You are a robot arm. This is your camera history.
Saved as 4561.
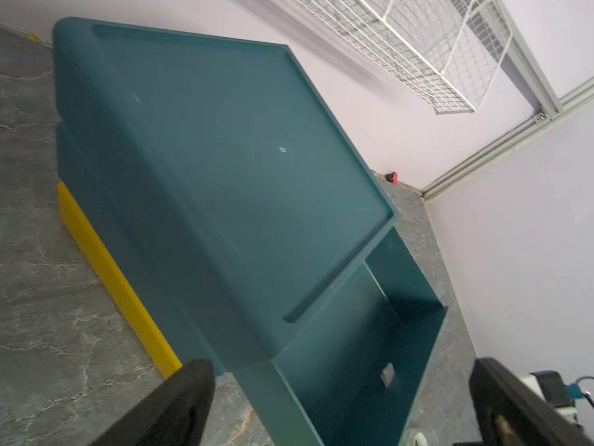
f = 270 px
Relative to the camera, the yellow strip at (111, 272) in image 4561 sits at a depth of 27.1 centimeters.
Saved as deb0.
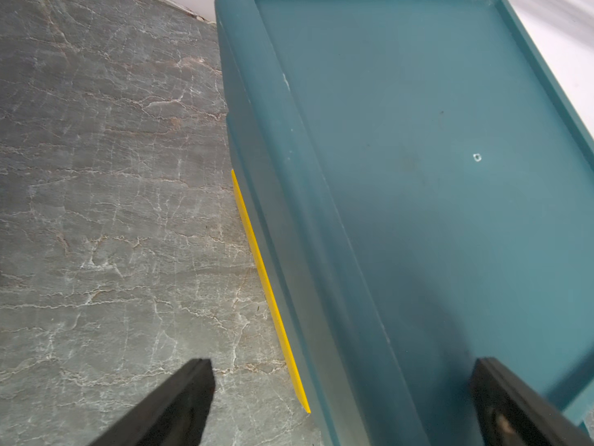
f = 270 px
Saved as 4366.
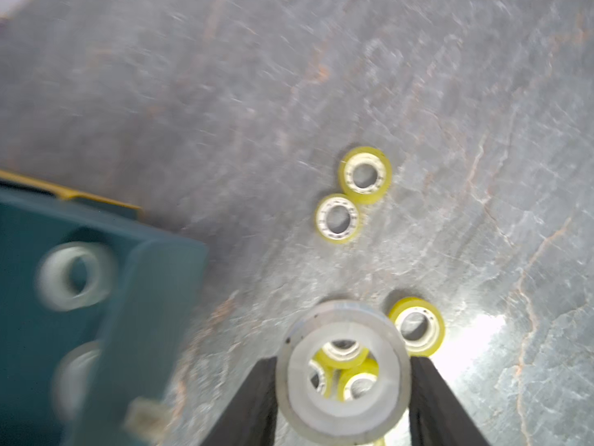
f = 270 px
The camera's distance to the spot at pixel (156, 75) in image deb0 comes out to 36.0 centimeters.
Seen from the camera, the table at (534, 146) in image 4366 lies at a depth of 22.5 centimeters.
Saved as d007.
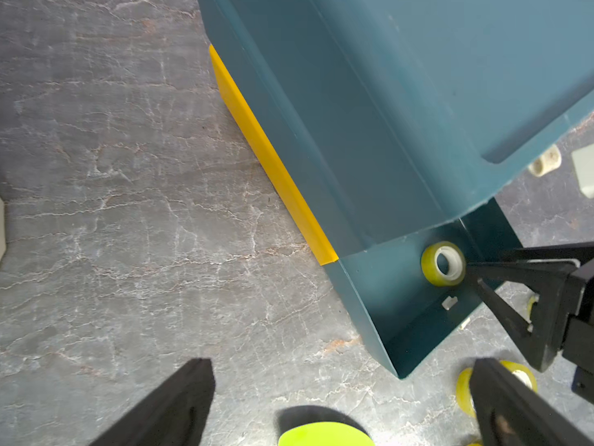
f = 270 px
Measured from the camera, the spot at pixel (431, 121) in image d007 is 7.6 centimeters away.
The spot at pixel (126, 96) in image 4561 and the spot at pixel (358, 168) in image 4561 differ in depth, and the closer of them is the spot at pixel (126, 96) in image 4561.
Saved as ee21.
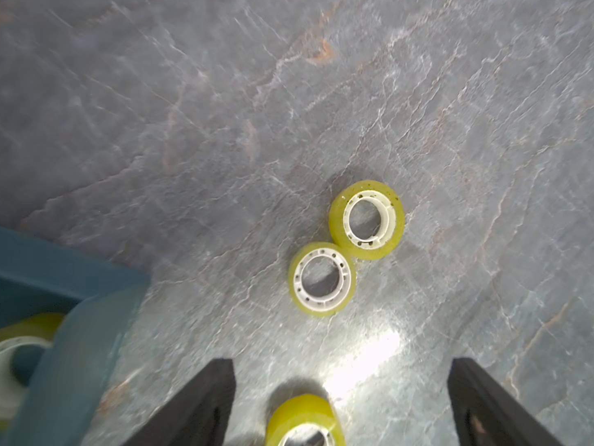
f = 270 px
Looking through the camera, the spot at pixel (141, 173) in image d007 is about 29.0 centimeters away.
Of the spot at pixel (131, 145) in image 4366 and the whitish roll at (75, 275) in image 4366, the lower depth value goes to the whitish roll at (75, 275) in image 4366.
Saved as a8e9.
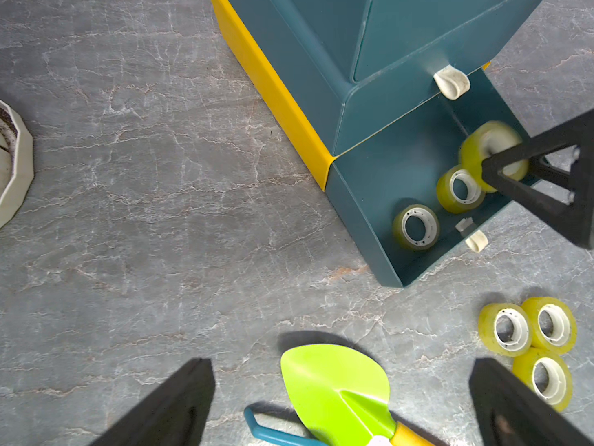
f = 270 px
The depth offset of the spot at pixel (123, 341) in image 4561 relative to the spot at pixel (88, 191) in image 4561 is 8.0 centimeters.
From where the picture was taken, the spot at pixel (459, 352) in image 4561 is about 60.8 centimeters away.
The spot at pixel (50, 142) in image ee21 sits 17.7 centimeters from the camera.
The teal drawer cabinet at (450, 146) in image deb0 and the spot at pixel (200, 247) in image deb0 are 26.1 centimeters apart.
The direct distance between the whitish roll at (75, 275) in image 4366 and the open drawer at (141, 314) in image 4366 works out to 10.1 centimeters.
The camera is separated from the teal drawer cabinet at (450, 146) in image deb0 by 11.9 centimeters.
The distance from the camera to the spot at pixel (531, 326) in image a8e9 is 23.5 centimeters.
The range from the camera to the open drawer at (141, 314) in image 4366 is 15.8 centimeters.
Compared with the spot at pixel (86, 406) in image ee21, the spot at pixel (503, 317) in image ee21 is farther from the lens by 3.3 centimeters.
